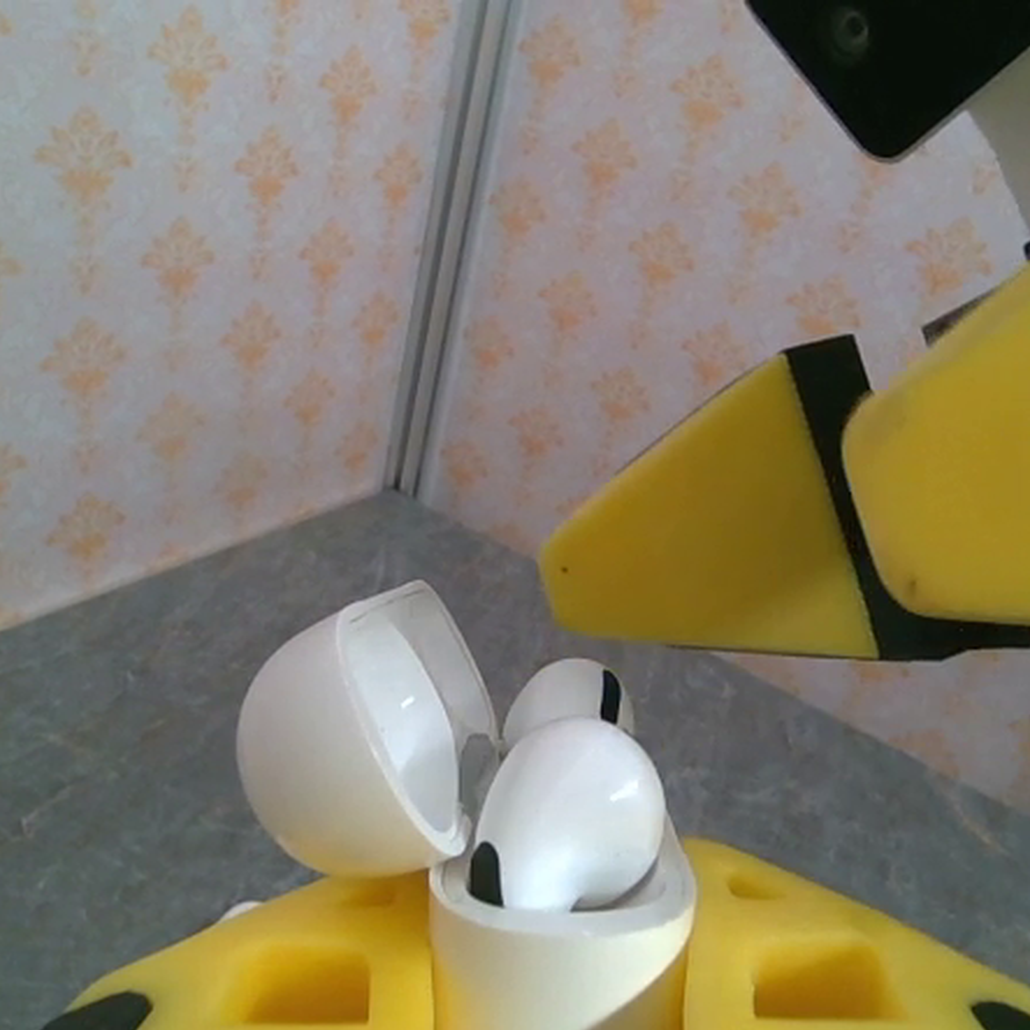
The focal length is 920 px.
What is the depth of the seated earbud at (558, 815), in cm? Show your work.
Actual size ≈ 1.5 cm
Edge pixels: (481, 815), (664, 815)
Size in pixels = 664 - 481 = 183 px
Distance = focal length * actual size / size in pixels = 920 * 1.5 / 183 = 7.5 cm
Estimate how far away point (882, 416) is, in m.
0.062
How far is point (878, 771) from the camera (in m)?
0.674
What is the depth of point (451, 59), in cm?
75.0
